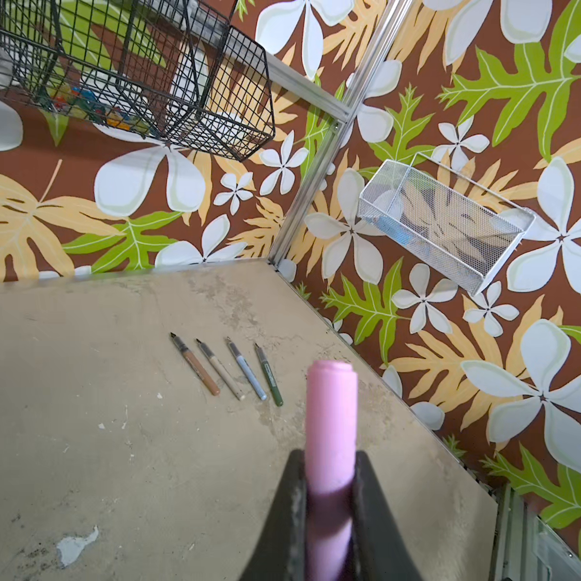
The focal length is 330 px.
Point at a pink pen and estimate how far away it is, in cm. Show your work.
Position in the image: (330, 376)
Edges: (305, 470), (354, 471)
Size in the image = √((354 - 305)² + (471 - 470)²) = 49 px
Physical size ≈ 1.2 cm
Distance from the camera = focal length · physical size / size in the image = 330 · 1.2 / 49 = 8.1 cm
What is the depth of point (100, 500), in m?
0.320
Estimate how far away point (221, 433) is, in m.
0.435
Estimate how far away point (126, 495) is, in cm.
33.4
